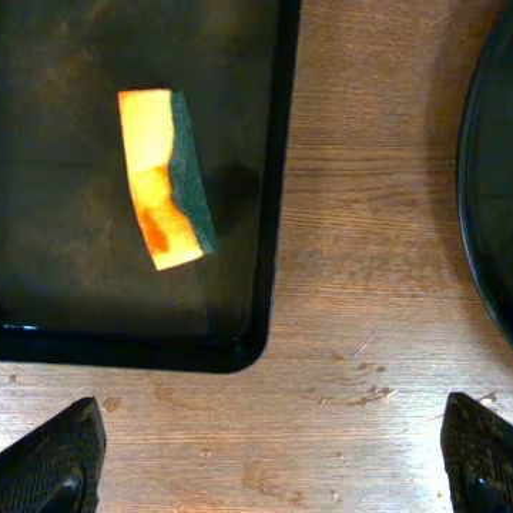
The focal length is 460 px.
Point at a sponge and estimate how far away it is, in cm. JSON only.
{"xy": [163, 161], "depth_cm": 24.2}
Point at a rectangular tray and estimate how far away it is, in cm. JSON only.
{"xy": [49, 291], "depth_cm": 29.0}
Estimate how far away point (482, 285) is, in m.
0.305
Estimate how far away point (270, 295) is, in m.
0.281
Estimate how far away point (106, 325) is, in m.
0.298
